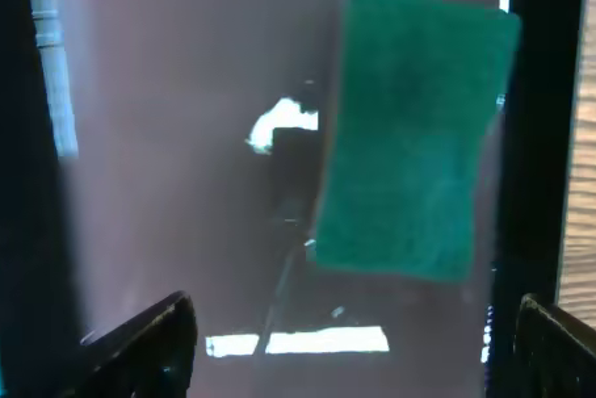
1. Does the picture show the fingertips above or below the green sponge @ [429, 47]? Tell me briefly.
The fingertips appear below the green sponge @ [429, 47] in the picture.
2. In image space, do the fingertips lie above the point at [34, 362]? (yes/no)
Yes.
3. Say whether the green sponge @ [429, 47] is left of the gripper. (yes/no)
no
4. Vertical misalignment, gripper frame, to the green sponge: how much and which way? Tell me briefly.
Around 48 millimeters up, I think.
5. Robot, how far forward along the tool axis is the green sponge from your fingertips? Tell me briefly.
Close to 62 millimeters.
